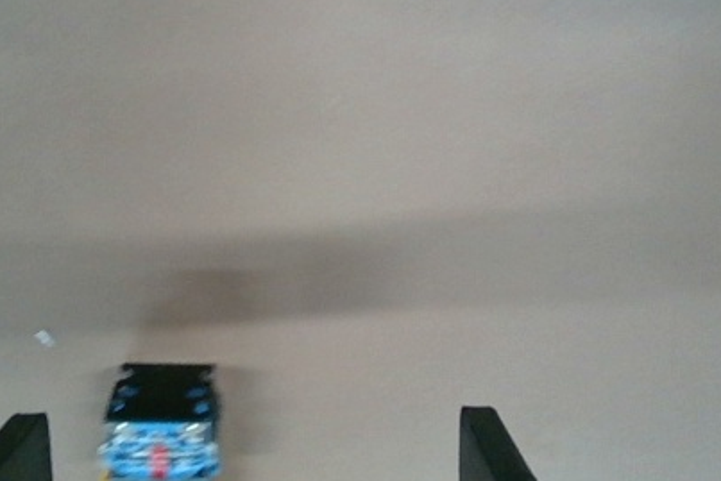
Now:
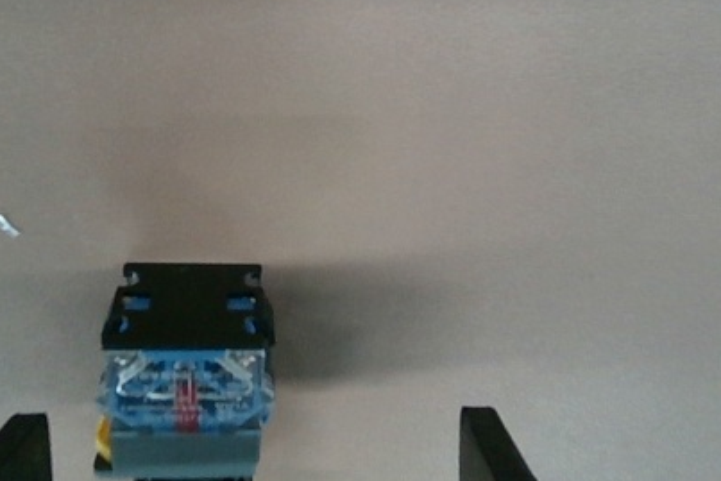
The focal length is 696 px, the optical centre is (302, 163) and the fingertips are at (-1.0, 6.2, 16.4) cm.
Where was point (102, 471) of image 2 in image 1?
out of view
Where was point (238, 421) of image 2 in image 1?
[193, 471]
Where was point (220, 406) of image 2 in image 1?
[182, 461]
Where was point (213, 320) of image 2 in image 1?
[179, 402]
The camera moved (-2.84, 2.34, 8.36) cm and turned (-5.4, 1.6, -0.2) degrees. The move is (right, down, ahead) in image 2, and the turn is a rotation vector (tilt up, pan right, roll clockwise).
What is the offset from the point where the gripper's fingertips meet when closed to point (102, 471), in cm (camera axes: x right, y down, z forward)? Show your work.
In image 1: out of view, so can't triangulate
Depth by eye ~ 15.4 cm
Right of the camera = (x - centre x) * depth / focal length = (102 - 302) * 15.4 / 696 = -4.4 cm
Down from the camera = (y - centre y) * depth / focal length = (471 - 163) * 15.4 / 696 = 6.8 cm
Offset = (right, down, depth) - fingertips = (-4.4, 6.8, 15.4) - (-1.0, 6.2, 16.4) = (-3.4, 0.6, -1.0) cm
Between the fingers? maybe
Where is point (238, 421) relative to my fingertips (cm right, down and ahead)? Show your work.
In image 1: (193, 471)
Lens distortion: small
Without the rotation = (193, 471) rotated by (5.4, -1.6, 0.2) degrees = (176, 396)
Disparity in x = 176 - 238 = -62 px
Pixels from centre = 176 - 302 = -126 px
Depth = (focal length * move right - pixels from centre * move ahead) / disparity = (696 * (-2.84) - (-126) * 8.36) / (-62) = (-1976.64 - (-1053.36)) / (-62) = -923.28 / (-62) = 14.9 cm
Right of the camera = (x - centre x) * depth / focal length = (238 - 302) * 14.9 / 696 = -1.4 cm
Down from the camera = (y - centre y) * depth / focal length = (421 - 163) * 14.9 / 696 = 5.5 cm
Offset = (right, down, depth) - fingertips = (-1.4, 5.5, 14.9) - (-1.0, 6.2, 16.4) = (-0.4, -0.7, -1.5) cm
Between the fingers? yes
